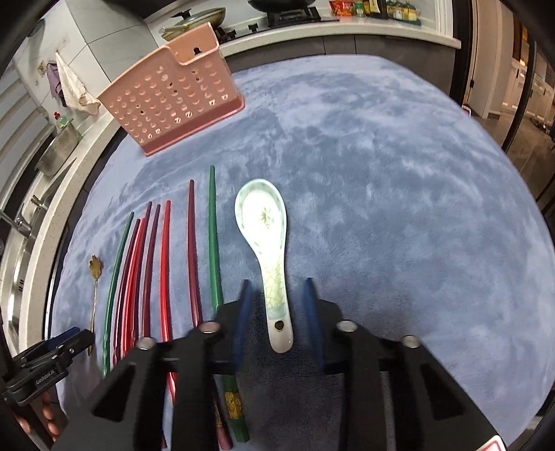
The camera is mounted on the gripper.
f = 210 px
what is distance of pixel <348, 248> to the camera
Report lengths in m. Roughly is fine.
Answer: 0.13
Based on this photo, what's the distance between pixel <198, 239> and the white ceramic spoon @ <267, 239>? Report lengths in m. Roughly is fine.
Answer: 0.06
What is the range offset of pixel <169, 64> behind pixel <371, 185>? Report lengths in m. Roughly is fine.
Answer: 0.03
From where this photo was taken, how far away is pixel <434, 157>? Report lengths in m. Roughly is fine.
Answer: 0.15
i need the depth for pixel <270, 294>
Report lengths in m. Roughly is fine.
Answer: 0.12
